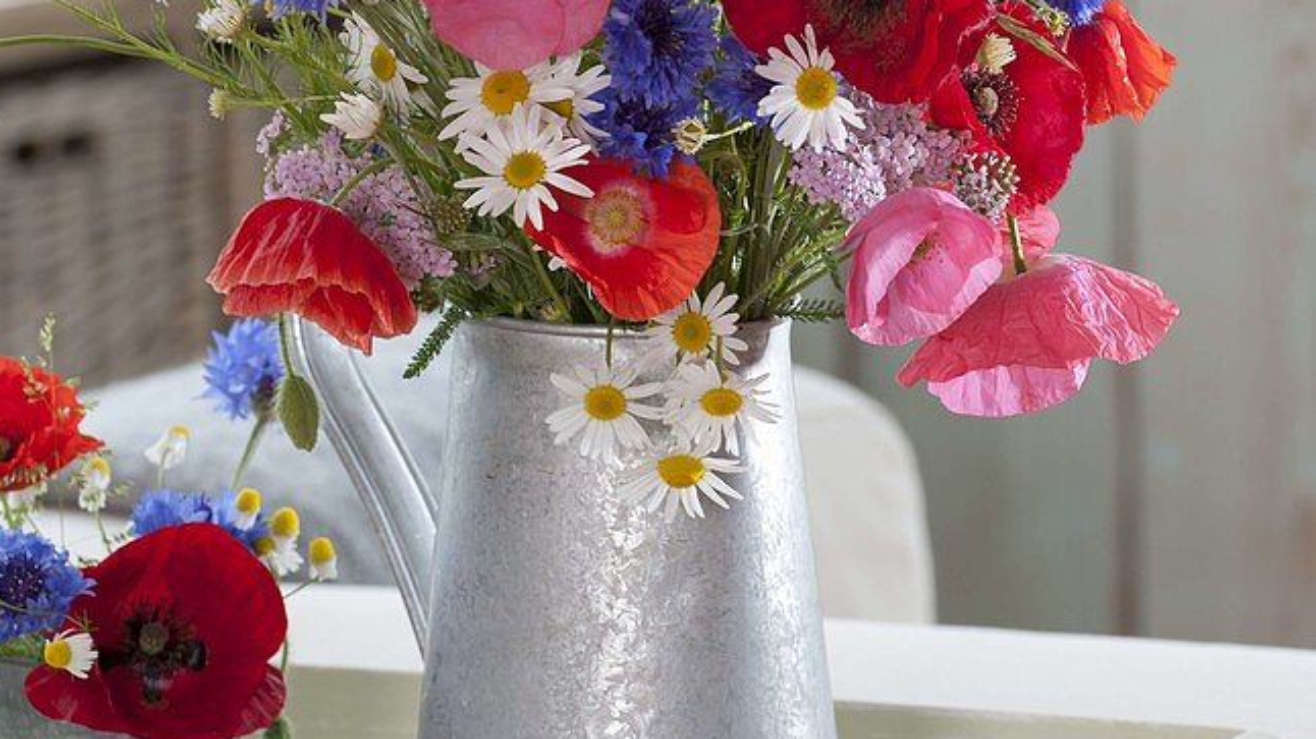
Question: Report the point-to-point distance between the spot at pixel <679, 23> and the spot at pixel <636, 709>. In meters, please. Reply in plain English.
Answer: About 0.2 m.

Question: How far back from the lens is the pitcher handle near <375, 467> (meters)? Reply in plain English.
Answer: Maybe 1.4 m.

Question: Tell me how far into the scene the galvanized metal pitcher near <606, 680> sits, measured from the camera. In meters, please. Reply in plain English.
Answer: That's 1.4 m.

Question: What is the direct line distance between the pitcher handle near <375, 467> and the spot at pixel <508, 153> (meters)? Reply in plain English.
Answer: ~0.2 m

Question: Need depth of the spot at pixel <636, 709> from the camera. In meters, please. Reply in plain English.
Answer: 1.4 m or so.

Question: Depth to the spot at pixel <679, 23>, please. In meters, please. Reply in plain English.
Answer: That's 1.3 m.

Question: Need depth of the spot at pixel <508, 153> from the camera. In meters, please. Reply in plain English.
Answer: Depth: 1.3 m.

